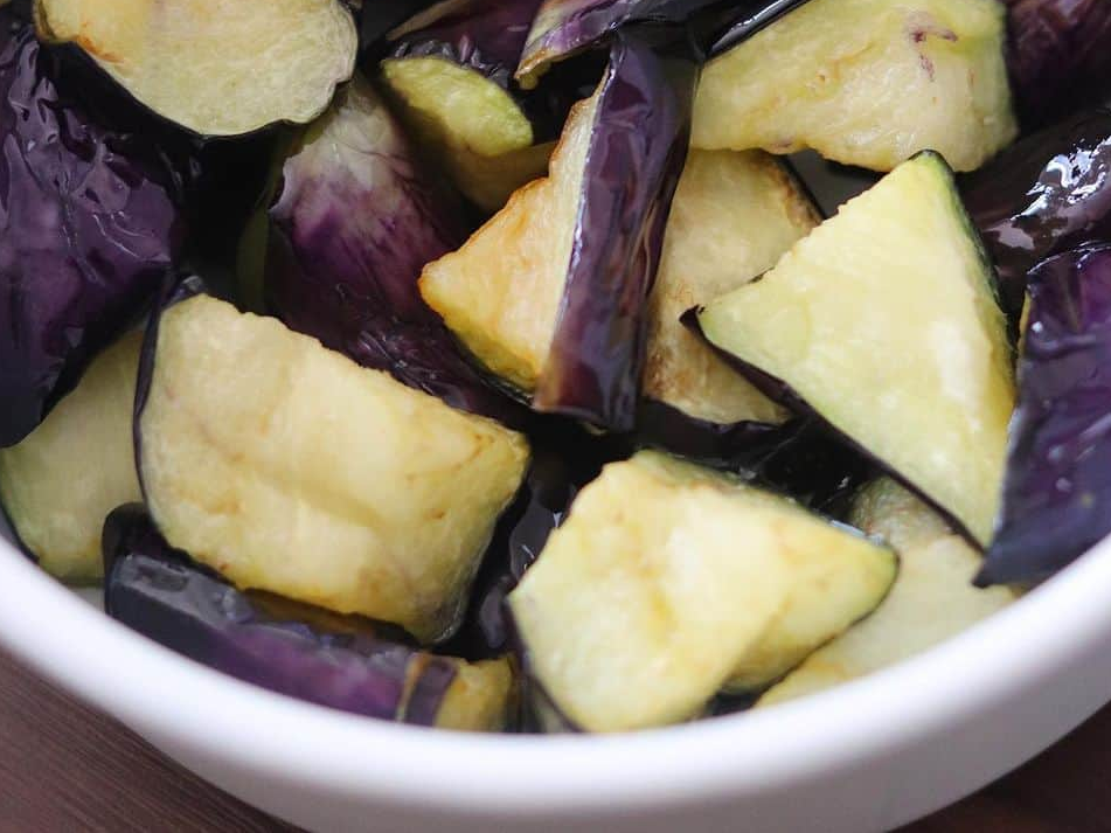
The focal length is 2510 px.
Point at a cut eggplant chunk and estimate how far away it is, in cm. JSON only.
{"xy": [292, 640], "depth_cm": 25.3}
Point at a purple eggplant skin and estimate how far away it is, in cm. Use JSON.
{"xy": [619, 236], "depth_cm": 26.5}
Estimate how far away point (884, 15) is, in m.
0.286
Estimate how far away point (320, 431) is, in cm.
26.3
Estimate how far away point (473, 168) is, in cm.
29.1
